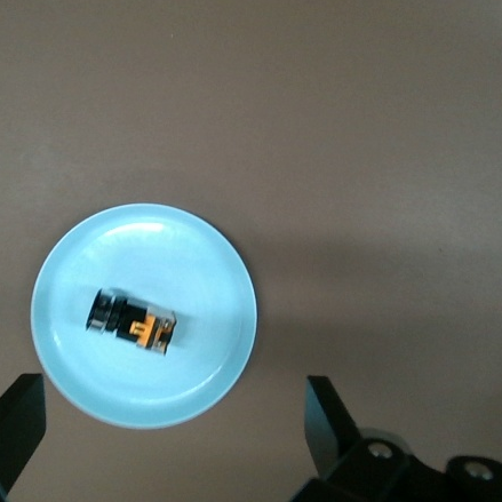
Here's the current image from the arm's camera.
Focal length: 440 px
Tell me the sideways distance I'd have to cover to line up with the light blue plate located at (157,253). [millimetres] 28mm to the left
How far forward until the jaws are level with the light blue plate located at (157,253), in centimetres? about 21.4cm
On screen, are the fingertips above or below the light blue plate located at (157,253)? below
